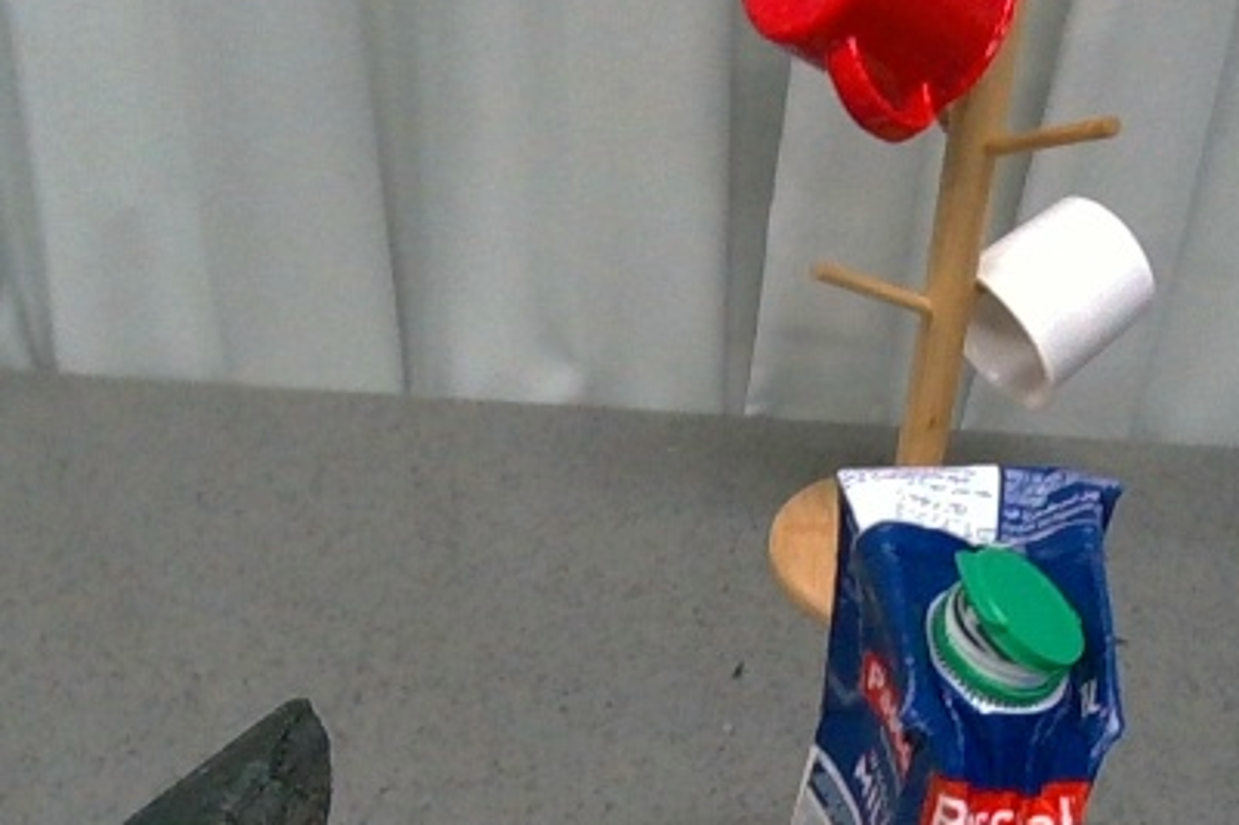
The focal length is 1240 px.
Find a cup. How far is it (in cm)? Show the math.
Pixel: (1064, 285)
Endpoints: (998, 242), (1099, 351)
Size in the image = sqrt((1099 - 998)**2 + (351 - 242)**2) = 149 px
Real size ~ 6.3 cm
Distance = focal length * real size / size in the image = 1240 * 6.3 / 149 = 52.4 cm
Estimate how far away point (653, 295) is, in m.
0.68
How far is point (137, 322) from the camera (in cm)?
69.8
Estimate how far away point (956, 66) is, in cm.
42.0
